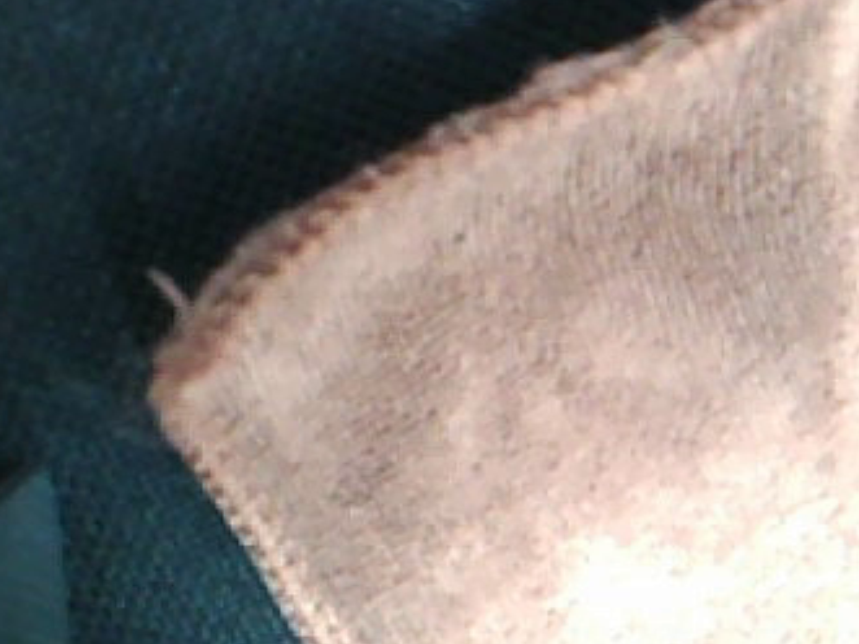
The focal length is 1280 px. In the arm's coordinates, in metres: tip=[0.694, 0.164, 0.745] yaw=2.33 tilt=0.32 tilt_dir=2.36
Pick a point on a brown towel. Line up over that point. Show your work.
Brown towel: at (577, 419)
Spot straight below the gripper: (470, 505)
Gap right in the picture ≈ 0.012 m
Gap up in the picture ≈ 0.007 m
Picture right, in the arm's axes = (cos(yaw), sin(yaw)) = (cos(2.33), sin(2.33)) = (-0.688, 0.725)
Picture up, in the arm's axes = (-sin(yaw), cos(yaw)) = (-0.725, -0.688)
Move = gap right × picture right + gap up × picture up = 0.012 × (-0.688, 0.725) + 0.007 × (-0.725, -0.688) = (-0.013, 0.004) m
Goal = tip + move = (0.694, 0.164) + (-0.013, 0.004) = (0.681, 0.168) m
Distance to move = √((-0.013)² + 0.004²) = 0.014 m
Lined up before the move (within 0.02 m)? 0.014 < 0.02, so yes
